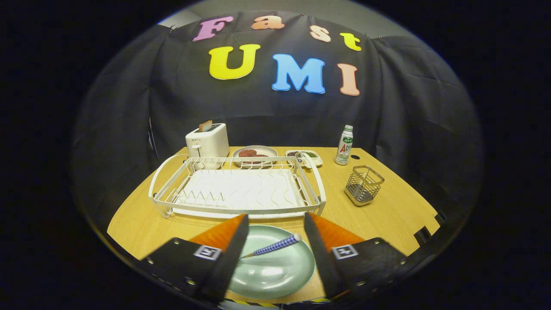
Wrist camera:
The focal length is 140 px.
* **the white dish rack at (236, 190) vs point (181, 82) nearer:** white dish rack at (236, 190)
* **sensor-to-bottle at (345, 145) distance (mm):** 584
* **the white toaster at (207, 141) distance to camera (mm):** 461
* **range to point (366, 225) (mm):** 275
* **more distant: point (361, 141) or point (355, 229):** point (361, 141)
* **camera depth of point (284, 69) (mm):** 710
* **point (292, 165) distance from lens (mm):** 557
